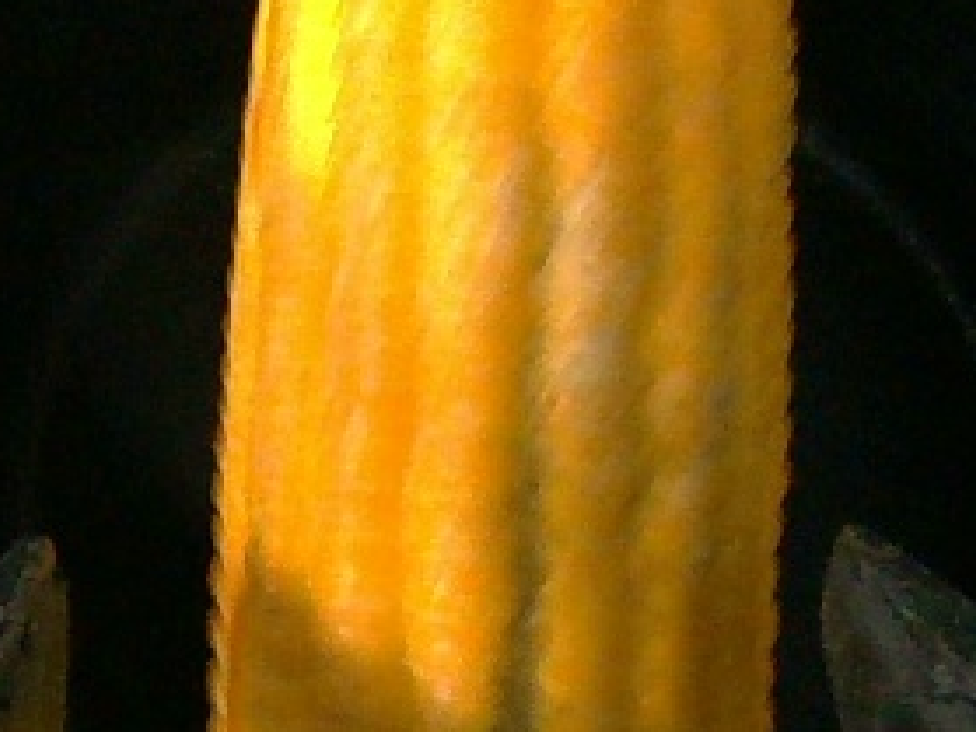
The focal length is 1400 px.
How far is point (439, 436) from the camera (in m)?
0.092
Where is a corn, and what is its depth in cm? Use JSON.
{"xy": [501, 460], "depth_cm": 9.1}
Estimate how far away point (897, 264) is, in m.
0.192
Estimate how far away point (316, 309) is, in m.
0.097
